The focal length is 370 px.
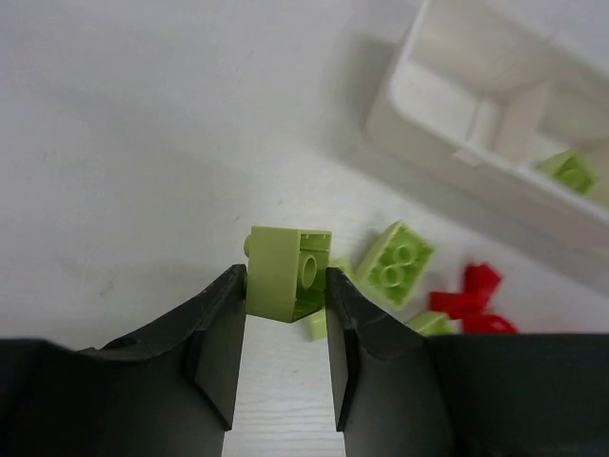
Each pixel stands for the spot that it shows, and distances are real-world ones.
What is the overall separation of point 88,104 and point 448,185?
0.799 feet

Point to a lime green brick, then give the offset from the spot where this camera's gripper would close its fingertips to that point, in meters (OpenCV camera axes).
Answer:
(285,271), offset (-0.002, -0.003, -0.015)

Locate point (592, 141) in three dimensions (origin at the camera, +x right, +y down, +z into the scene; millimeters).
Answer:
(225, -73, 290)

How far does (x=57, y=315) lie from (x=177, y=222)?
8.2cm

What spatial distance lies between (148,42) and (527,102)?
0.260 meters

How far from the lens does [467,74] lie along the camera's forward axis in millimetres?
277

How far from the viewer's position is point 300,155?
0.248 m

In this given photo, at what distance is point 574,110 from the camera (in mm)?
269

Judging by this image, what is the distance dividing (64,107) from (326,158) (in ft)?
0.529

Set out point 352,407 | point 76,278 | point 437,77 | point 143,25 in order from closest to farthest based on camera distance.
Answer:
point 352,407 → point 76,278 → point 143,25 → point 437,77

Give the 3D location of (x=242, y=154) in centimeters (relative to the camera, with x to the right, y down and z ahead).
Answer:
(-4.1, -5.1, 23.8)

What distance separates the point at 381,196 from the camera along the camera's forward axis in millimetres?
259

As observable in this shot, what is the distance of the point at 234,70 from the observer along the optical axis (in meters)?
0.243

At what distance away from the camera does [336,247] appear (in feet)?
0.812

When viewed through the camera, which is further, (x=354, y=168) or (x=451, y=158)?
(x=354, y=168)

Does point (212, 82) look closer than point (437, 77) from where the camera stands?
Yes

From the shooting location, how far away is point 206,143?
233 mm

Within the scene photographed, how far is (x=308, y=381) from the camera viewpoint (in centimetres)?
23.4
